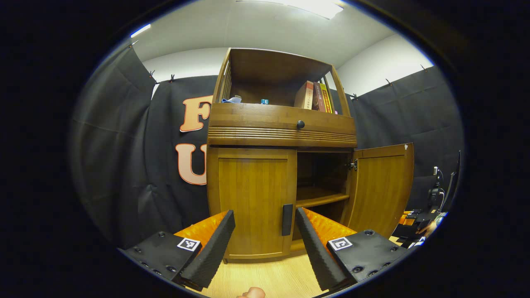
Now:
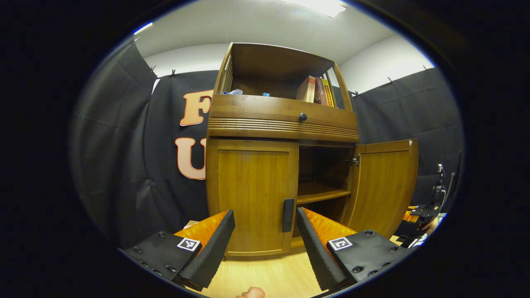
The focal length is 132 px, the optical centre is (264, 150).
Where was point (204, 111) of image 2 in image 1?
[204, 117]
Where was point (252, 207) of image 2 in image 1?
[252, 213]
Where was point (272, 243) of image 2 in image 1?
[272, 246]
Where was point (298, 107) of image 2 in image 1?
[296, 114]
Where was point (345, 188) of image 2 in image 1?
[344, 191]
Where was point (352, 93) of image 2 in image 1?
[351, 96]
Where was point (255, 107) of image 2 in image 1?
[253, 116]
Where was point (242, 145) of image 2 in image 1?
[242, 153]
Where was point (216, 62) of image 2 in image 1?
[215, 67]
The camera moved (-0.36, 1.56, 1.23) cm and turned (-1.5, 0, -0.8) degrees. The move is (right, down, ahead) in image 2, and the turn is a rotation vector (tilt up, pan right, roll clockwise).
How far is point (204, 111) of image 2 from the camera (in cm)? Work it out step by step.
In image 1: (204, 117)
Lens distortion: too large to triangulate
Estimated depth ~ 86.5 cm
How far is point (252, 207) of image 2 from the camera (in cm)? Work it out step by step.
In image 1: (252, 213)
Lens distortion: too large to triangulate
Estimated depth ~ 37.2 cm
